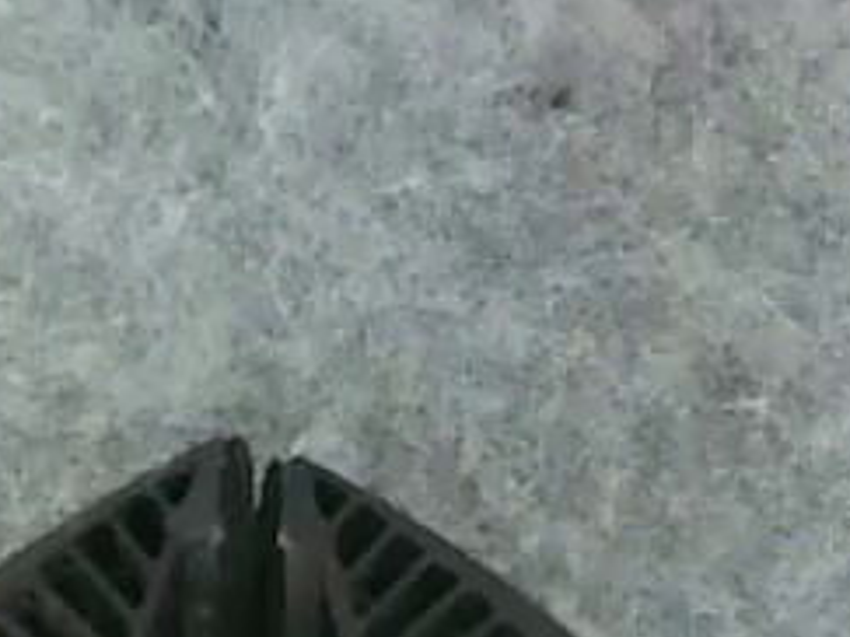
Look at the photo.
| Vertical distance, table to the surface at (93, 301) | 0.0 centimetres |
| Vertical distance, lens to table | 14.2 centimetres |
